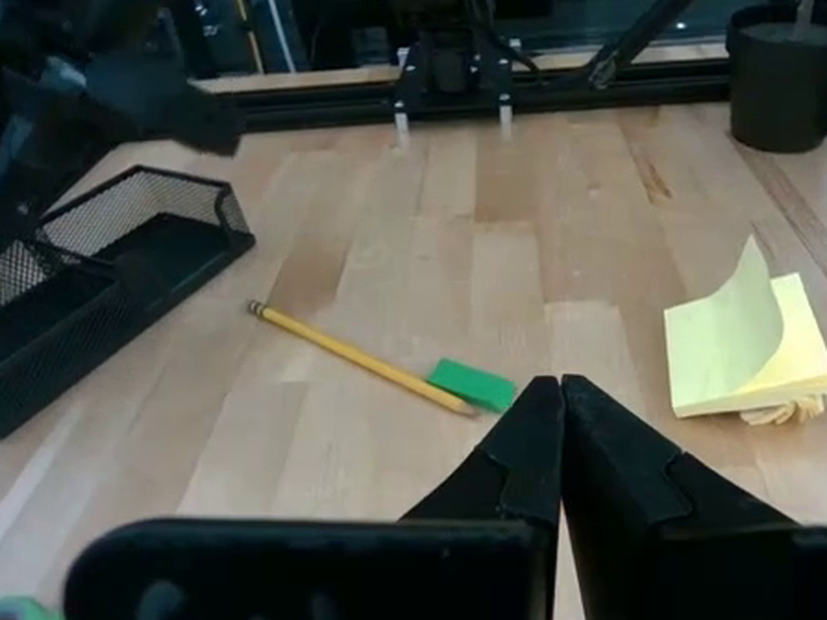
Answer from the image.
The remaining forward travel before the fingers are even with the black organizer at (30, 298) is 264 mm.
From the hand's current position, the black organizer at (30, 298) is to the left.
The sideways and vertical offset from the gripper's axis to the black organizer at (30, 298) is 317 mm left and 74 mm down.
